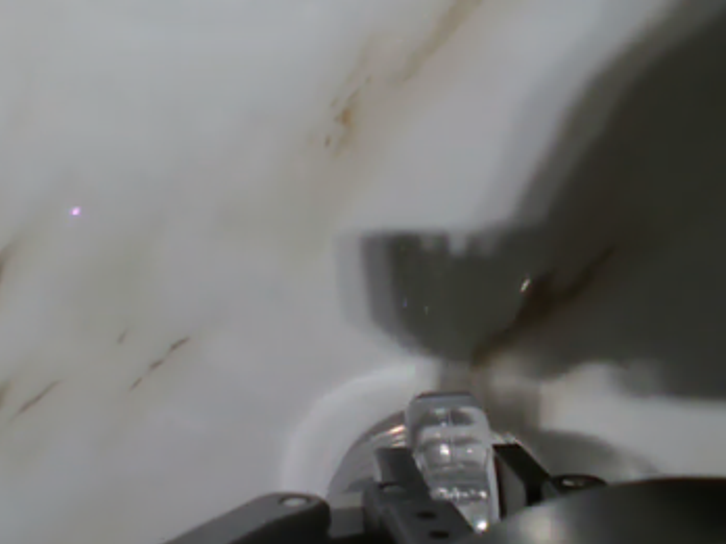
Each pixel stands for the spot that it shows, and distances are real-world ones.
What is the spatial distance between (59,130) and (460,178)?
0.119 metres

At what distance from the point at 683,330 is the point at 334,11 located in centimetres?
14.0

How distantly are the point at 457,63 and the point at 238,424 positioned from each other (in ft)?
0.447

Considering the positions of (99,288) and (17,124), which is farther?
(99,288)

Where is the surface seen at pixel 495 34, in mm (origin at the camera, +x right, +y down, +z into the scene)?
(36, -65, 259)

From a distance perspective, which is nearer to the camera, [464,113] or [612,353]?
[464,113]

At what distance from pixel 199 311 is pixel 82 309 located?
38mm

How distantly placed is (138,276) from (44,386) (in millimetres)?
54

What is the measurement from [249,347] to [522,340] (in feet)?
0.280

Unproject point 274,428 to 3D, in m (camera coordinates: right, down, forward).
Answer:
(-0.029, 0.052, 0.311)

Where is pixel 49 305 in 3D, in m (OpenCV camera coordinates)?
(-0.101, 0.011, 0.297)

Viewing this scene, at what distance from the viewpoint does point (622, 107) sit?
26.6cm

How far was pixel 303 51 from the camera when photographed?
0.861 feet

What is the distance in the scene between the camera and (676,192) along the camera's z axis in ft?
0.901

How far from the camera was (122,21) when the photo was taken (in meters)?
0.261

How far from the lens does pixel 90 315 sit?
0.976 ft

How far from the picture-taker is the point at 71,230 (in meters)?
0.286

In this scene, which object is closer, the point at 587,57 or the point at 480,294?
the point at 587,57

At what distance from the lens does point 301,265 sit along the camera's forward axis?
0.288 metres

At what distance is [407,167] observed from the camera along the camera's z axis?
275 millimetres

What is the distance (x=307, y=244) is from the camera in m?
0.285
